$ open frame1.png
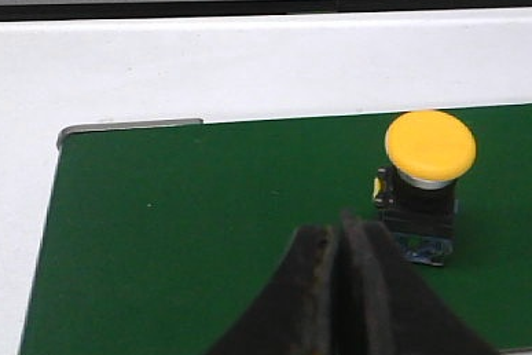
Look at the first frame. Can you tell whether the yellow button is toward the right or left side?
Right.
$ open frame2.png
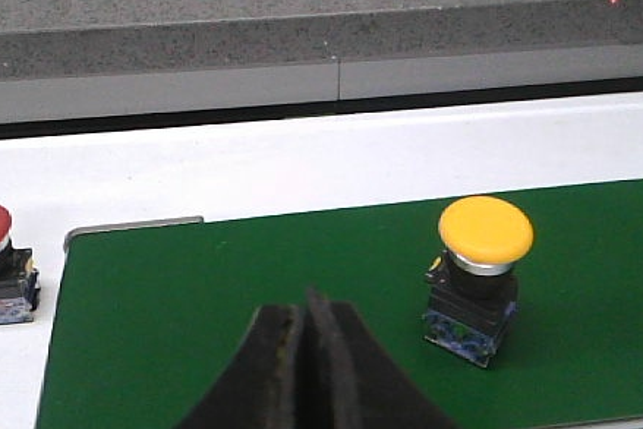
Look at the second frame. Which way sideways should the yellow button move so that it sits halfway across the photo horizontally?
Left.
